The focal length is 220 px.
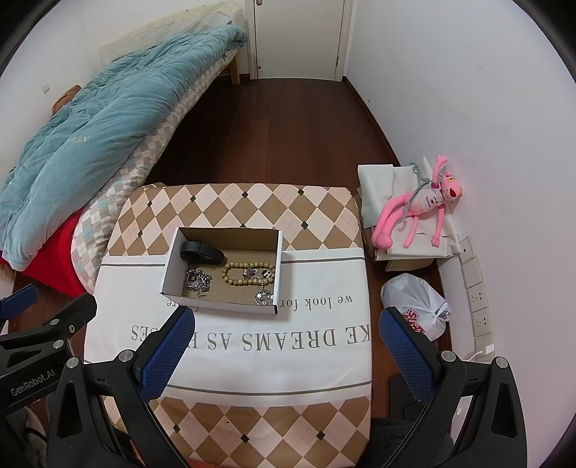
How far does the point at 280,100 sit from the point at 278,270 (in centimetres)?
171.1

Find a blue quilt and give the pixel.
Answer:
(90, 119)

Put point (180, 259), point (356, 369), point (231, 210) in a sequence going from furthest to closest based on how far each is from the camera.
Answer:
1. point (231, 210)
2. point (180, 259)
3. point (356, 369)

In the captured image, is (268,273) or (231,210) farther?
(231,210)

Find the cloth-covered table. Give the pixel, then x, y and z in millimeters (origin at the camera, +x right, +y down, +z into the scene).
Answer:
[324, 288], at (66, 75, 373)

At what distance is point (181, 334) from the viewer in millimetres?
92

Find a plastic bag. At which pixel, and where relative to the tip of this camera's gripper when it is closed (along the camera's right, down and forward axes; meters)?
(418, 302), offset (0.448, 0.161, 0.512)

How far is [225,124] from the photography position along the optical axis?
1.343 meters

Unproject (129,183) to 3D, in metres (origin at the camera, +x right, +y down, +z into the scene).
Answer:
(-0.457, -0.180, 0.510)

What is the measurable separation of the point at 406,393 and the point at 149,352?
898 millimetres

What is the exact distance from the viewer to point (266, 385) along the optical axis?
296mm

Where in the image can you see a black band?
(202, 252)

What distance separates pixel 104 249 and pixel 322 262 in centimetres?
52.8

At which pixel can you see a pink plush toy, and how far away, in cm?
[418,205], 71.3 cm

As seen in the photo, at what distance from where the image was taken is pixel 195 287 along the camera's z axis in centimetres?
36.4

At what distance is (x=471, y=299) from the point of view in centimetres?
55.0

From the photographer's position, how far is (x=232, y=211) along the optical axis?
44.5cm

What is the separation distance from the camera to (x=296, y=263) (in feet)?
1.295

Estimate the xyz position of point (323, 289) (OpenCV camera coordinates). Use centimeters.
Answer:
(6.4, 7.7, 37.2)

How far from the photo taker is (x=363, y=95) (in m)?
1.422

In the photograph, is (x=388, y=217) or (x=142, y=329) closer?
(x=142, y=329)

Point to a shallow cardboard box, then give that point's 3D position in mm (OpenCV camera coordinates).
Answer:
(169, 266), at (-184, 35, 317)

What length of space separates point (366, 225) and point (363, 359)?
596mm
